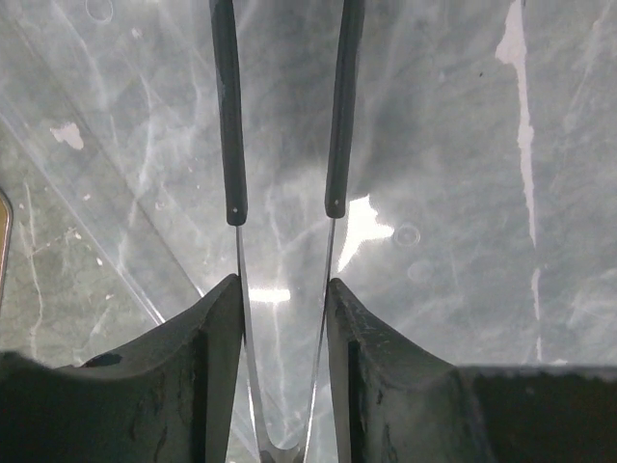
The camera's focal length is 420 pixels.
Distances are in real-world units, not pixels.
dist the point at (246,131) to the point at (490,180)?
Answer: Around 10.3 centimetres.
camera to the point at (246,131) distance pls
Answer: Around 16.9 centimetres.
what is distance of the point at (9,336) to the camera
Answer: Around 22.7 centimetres.
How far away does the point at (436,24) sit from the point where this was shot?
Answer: Around 14.8 centimetres.
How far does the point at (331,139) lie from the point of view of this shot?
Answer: Around 16.9 centimetres.
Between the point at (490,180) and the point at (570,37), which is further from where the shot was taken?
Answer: The point at (490,180).
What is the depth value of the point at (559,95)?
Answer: Around 15.7 centimetres.
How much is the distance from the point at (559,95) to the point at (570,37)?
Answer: Around 2.0 centimetres.
